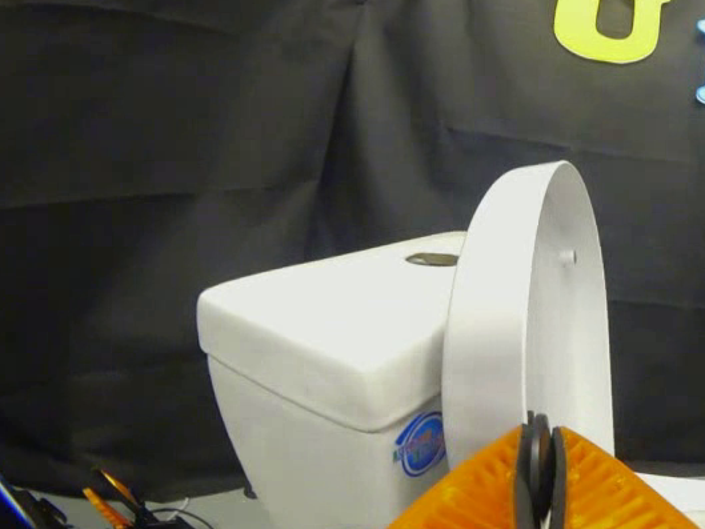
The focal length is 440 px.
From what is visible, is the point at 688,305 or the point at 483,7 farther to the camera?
the point at 483,7

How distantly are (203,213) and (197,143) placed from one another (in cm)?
15.0

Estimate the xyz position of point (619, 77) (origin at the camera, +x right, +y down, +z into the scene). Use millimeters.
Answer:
(577, -519, 796)

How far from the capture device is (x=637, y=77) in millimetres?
776

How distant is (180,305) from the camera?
816 millimetres

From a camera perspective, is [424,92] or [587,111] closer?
[587,111]

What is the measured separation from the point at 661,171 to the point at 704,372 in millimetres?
568

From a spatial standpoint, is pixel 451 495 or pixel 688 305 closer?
pixel 451 495

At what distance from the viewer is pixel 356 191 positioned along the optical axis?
3.432 ft

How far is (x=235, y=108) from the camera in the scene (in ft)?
2.700

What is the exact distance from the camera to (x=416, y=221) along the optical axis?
1.003 meters

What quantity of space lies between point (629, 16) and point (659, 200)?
1.928ft

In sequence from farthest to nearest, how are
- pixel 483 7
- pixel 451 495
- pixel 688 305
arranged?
pixel 483 7 → pixel 688 305 → pixel 451 495

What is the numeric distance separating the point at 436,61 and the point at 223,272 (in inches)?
28.29

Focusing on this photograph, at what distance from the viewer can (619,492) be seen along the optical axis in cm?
8.0

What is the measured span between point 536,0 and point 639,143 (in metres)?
0.528

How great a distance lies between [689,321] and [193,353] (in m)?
1.076

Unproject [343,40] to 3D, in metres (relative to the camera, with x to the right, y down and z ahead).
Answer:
(-0.082, -0.612, 0.962)

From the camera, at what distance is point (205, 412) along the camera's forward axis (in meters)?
0.862

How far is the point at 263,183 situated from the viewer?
908 mm

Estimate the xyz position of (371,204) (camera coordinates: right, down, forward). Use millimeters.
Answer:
(40, -159, 1029)

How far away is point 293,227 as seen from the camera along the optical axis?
0.979 m

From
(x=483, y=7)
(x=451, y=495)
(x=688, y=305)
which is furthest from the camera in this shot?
(x=483, y=7)
